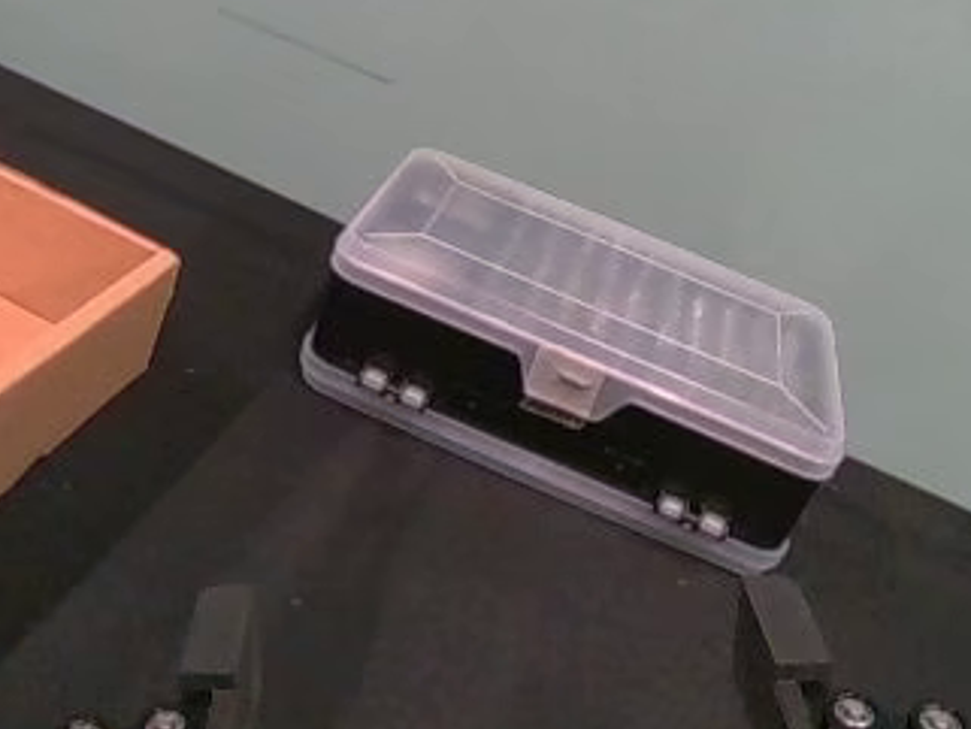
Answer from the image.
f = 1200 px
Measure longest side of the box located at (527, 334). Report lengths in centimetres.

approx. 15.1 centimeters

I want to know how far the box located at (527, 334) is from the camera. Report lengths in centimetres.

approx. 33.1 centimeters

